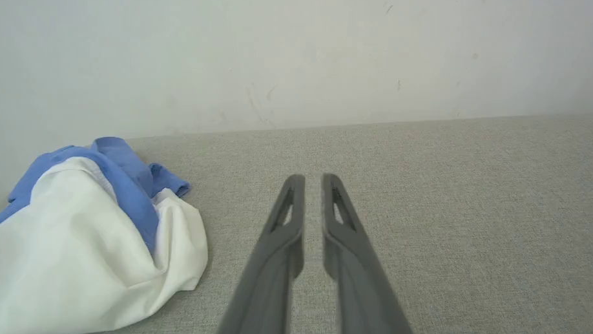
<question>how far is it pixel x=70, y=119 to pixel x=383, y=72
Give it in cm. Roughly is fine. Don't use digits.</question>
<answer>fifty-nine centimetres</answer>
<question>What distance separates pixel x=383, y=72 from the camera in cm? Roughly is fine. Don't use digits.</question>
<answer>fifty-three centimetres</answer>
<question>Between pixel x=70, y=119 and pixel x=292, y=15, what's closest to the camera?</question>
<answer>pixel x=292, y=15</answer>
